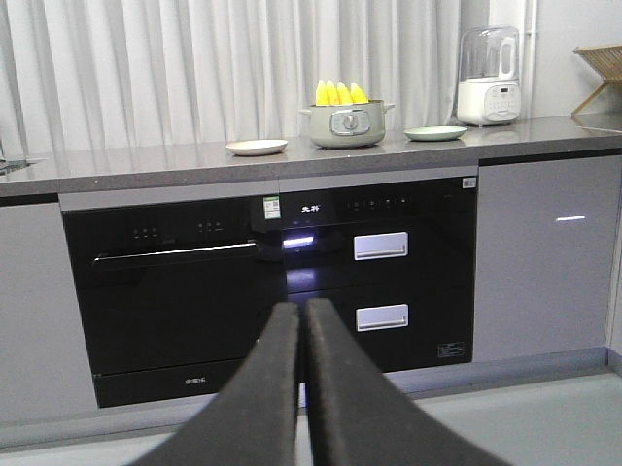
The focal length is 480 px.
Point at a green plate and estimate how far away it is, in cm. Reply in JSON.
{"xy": [433, 134], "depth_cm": 150.2}
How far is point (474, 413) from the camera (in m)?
1.522
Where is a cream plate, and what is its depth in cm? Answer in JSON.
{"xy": [258, 147], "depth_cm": 147.4}
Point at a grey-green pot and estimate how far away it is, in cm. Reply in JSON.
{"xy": [345, 123], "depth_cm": 143.4}
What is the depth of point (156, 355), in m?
1.449
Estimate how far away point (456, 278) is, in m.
1.511
